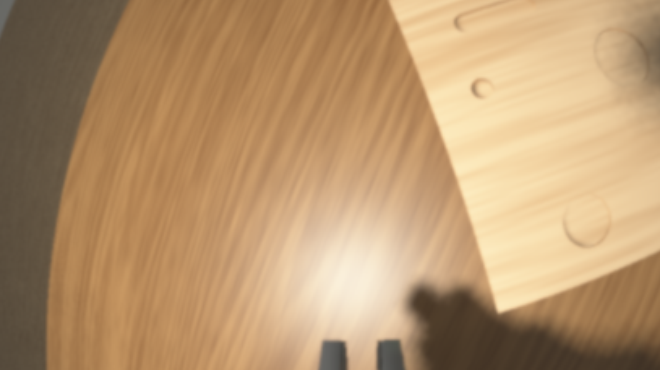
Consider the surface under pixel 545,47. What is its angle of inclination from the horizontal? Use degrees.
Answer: 0 degrees.
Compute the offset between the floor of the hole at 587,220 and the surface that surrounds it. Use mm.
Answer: 3 mm.
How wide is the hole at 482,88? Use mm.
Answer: 11 mm.
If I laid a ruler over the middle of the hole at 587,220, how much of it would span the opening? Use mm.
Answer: 25 mm.
